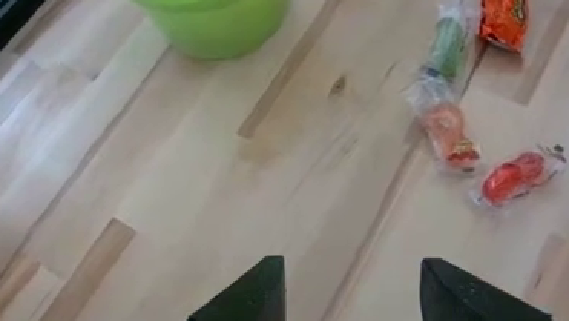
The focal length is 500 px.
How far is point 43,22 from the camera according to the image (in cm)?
44.3

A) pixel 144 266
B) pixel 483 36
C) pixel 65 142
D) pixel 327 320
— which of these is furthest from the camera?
pixel 65 142

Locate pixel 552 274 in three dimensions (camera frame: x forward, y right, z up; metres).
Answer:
(0.289, 0.163, -0.069)

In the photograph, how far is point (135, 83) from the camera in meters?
0.399

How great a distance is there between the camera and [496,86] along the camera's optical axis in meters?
0.351

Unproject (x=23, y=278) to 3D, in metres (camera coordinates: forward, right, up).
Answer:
(0.342, -0.178, -0.081)

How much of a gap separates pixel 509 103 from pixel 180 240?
0.810ft

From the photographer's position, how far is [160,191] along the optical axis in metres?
0.355

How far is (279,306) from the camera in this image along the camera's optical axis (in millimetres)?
92

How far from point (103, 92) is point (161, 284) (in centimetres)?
16.6

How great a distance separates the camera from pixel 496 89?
35.0cm

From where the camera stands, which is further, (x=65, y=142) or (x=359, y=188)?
(x=65, y=142)

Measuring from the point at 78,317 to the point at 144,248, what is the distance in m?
0.060

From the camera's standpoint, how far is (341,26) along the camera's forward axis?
394mm

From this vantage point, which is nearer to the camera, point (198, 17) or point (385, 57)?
point (198, 17)

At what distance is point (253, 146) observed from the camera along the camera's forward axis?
359 mm

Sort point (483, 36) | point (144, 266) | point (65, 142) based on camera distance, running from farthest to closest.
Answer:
point (65, 142), point (483, 36), point (144, 266)

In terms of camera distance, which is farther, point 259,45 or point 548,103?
point 259,45

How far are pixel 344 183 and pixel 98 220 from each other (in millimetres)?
173

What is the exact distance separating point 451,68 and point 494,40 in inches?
1.40

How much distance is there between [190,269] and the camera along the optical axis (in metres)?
0.326

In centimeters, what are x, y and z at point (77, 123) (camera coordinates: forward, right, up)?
(39.1, -15.8, 2.8)

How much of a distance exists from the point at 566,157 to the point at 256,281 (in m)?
0.300
